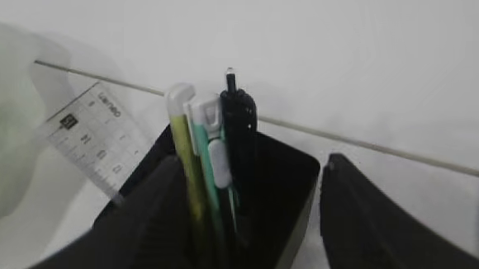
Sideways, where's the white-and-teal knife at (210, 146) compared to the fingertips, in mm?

18 mm left

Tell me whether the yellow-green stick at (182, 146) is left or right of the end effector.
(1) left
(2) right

(1) left

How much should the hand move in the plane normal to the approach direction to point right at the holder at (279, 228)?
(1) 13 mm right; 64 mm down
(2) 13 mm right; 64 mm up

(1) 13 mm right; 64 mm down

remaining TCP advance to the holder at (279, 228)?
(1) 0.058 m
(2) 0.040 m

(2) 0.040 m

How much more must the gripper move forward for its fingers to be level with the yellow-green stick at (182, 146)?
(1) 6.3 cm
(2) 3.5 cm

(1) 6.3 cm

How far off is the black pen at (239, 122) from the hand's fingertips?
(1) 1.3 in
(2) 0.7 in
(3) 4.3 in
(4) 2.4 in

(4) 2.4 in

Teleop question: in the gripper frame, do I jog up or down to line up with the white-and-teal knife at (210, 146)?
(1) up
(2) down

(2) down

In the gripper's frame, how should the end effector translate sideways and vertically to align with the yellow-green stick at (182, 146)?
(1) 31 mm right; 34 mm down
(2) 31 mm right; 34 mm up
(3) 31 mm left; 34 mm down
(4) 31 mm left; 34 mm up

(3) 31 mm left; 34 mm down

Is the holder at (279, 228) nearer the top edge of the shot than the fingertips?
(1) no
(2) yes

(1) no

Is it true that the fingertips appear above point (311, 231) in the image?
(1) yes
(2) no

(1) yes

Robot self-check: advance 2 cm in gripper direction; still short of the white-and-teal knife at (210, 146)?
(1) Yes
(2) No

(1) Yes

